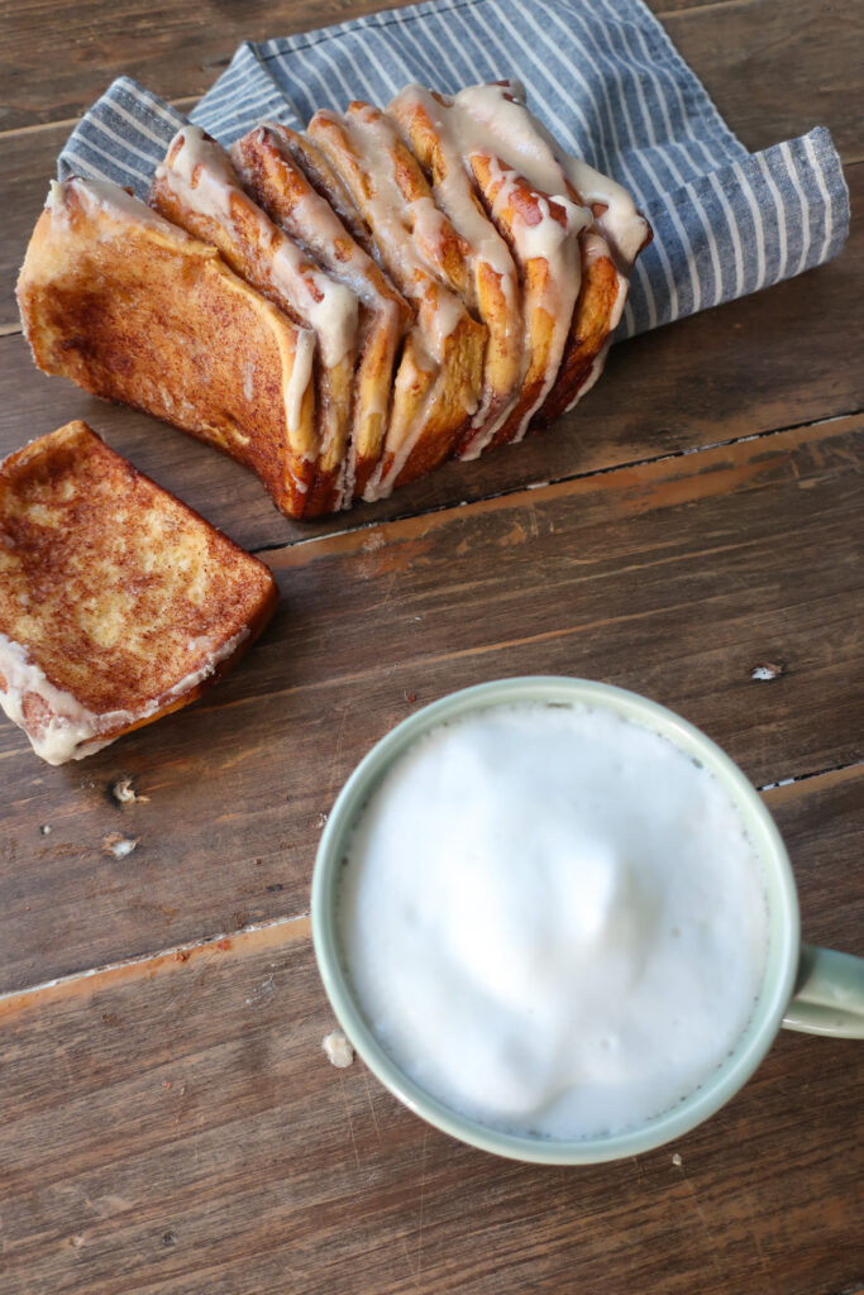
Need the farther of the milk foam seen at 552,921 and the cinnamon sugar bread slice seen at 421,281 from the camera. the cinnamon sugar bread slice
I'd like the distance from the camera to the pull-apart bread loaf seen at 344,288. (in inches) approximately 17.3 inches
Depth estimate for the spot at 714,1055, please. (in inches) approximately 12.9 inches
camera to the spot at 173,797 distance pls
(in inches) approximately 17.5 inches
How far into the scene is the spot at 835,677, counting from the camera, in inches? approximately 18.3 inches
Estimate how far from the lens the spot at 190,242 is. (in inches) approximately 18.1 inches
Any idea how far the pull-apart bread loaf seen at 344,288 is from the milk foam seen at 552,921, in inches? approximately 7.7 inches
